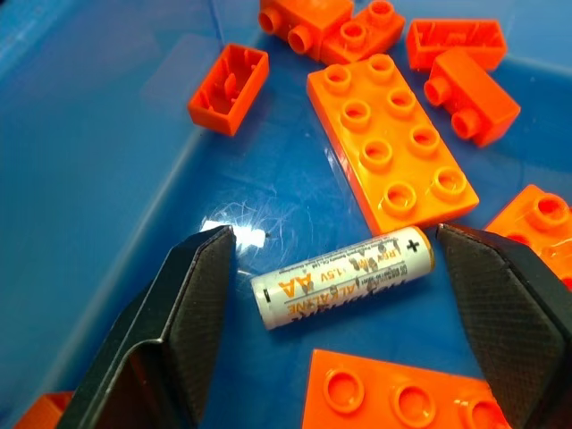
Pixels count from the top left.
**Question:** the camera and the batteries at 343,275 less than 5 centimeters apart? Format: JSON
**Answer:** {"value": false}

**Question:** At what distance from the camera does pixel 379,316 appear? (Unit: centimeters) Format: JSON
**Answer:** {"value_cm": 10}

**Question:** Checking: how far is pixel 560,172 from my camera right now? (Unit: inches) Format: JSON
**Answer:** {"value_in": 5}

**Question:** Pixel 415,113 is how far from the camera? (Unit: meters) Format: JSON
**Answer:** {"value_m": 0.12}

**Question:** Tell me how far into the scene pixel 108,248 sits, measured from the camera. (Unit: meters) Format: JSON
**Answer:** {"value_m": 0.10}

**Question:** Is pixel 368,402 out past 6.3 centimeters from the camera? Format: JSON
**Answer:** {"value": true}

